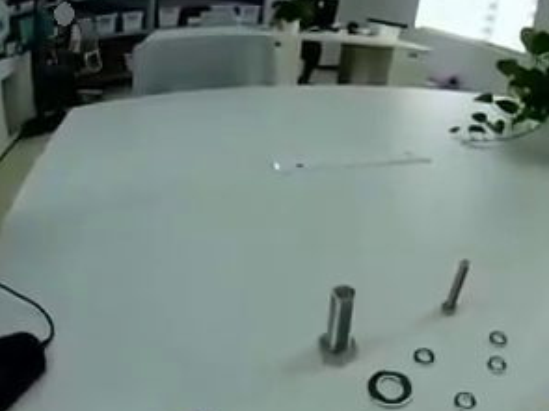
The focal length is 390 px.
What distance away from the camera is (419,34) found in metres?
3.75

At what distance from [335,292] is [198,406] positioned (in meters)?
0.14

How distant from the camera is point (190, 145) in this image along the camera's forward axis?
730 millimetres

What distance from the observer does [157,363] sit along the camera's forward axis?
307mm

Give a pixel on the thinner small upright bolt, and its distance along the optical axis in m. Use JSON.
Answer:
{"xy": [458, 285], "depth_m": 0.333}

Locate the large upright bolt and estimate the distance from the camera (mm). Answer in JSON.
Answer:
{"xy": [339, 320], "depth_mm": 289}

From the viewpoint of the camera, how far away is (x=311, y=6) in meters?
3.11

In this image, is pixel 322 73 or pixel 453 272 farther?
pixel 322 73

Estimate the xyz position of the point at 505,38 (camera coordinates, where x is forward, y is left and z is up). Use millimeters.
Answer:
(2735, -1844, 1510)

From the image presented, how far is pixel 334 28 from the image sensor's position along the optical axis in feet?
11.07

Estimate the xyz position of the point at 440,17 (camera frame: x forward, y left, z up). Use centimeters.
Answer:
(350.3, -156.9, 200.5)

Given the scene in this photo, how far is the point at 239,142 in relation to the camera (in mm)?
748

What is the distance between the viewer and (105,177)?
0.62 metres

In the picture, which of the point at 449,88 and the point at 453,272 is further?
the point at 449,88

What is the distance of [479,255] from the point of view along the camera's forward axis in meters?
0.44

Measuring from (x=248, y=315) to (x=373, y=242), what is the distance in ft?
0.61

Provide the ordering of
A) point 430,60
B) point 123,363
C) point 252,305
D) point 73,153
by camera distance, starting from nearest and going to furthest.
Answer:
point 123,363 < point 252,305 < point 73,153 < point 430,60

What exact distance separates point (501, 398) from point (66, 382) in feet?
1.23

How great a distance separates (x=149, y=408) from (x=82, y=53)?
179.86 inches
